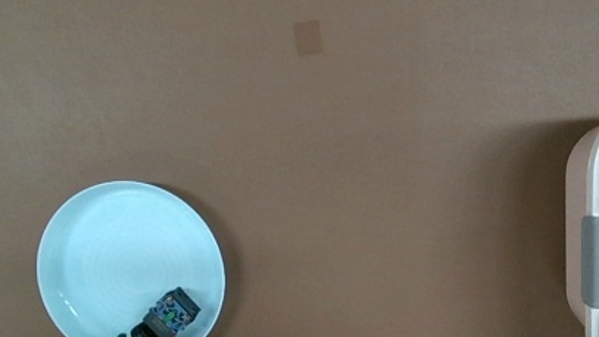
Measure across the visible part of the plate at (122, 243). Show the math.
Real size ≈ 18.8 cm
Opposite edges: (37, 274), (224, 274)
Size in pixels = 224 - 37 = 187 px
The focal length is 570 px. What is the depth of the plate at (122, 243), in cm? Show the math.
Distance from the camera = focal length * real size / size in pixels = 570 * 18.8 / 187 = 57.3 cm
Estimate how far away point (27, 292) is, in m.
0.58
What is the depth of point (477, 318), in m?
0.56
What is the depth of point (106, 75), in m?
0.54
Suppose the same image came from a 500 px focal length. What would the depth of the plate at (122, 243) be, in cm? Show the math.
Distance from the camera = focal length * real size / size in pixels = 500 * 18.8 / 187 = 50.3 cm
